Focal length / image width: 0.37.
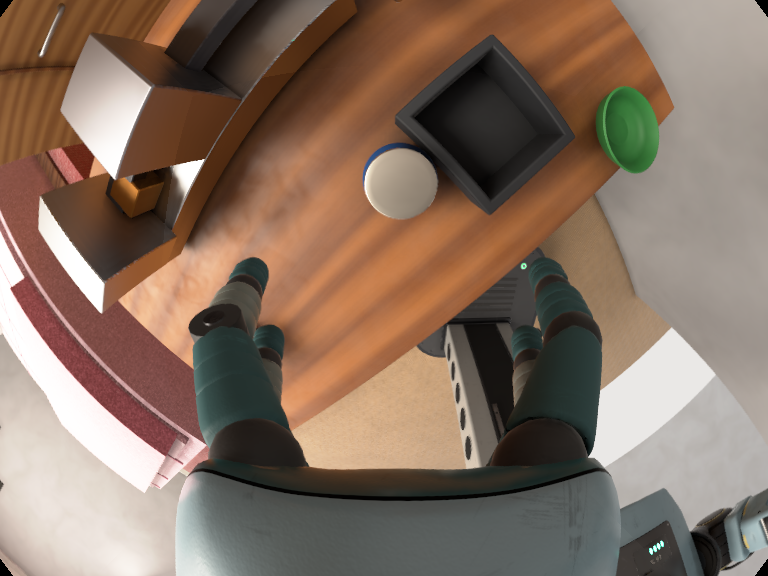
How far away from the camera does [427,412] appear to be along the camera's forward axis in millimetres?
1481

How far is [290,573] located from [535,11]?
362 mm

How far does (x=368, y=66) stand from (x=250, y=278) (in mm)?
217

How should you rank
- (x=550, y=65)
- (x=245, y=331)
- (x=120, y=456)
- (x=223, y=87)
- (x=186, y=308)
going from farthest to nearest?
(x=120, y=456), (x=186, y=308), (x=550, y=65), (x=223, y=87), (x=245, y=331)

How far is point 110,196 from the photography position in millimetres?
162

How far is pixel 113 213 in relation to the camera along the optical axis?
163 millimetres

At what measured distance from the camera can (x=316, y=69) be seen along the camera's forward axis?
7.73 inches

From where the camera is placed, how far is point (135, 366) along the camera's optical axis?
0.660 m

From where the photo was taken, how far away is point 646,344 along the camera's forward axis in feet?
4.077

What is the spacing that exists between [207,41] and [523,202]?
0.305 m

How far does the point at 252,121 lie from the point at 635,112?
15.27 inches

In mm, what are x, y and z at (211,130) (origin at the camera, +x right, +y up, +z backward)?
(-128, 117, -160)

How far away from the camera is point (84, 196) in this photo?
14.0 cm

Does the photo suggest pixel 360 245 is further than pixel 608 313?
No

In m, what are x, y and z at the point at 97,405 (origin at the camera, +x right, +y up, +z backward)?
(-0.921, -0.378, -0.515)

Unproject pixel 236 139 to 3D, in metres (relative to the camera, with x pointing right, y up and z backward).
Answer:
(-0.133, 0.134, -0.207)

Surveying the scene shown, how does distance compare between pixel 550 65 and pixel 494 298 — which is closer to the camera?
pixel 550 65

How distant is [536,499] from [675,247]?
102.8 cm

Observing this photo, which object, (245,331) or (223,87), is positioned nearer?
(245,331)

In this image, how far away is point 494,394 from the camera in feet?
1.986

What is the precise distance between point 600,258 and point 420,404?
3.851 feet

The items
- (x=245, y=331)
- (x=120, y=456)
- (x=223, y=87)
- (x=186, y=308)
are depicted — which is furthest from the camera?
(x=120, y=456)

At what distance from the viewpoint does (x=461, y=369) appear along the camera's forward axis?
2.266 feet
